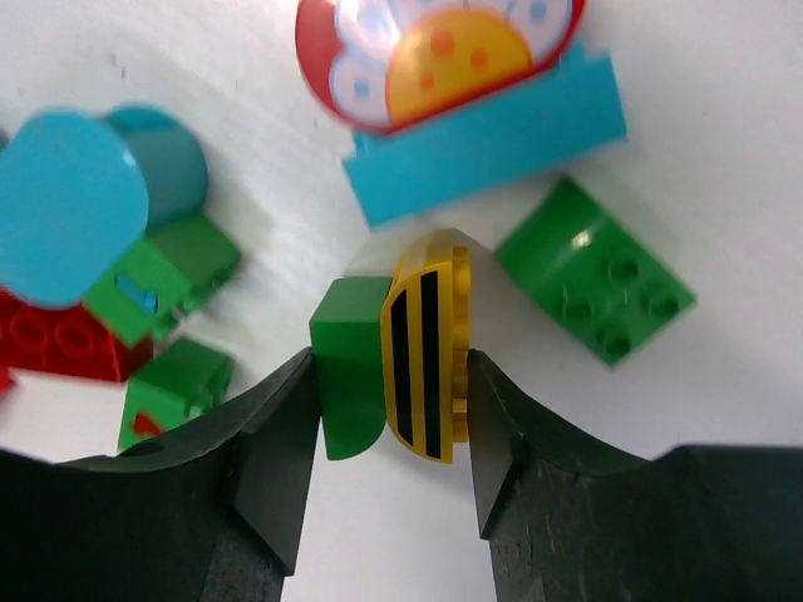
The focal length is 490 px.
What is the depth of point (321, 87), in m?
0.11
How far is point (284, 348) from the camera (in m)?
0.18
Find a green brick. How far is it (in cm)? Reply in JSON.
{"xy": [570, 256], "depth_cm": 13.3}
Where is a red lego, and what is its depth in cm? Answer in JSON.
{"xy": [54, 341], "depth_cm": 16.0}
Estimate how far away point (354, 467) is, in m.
0.20
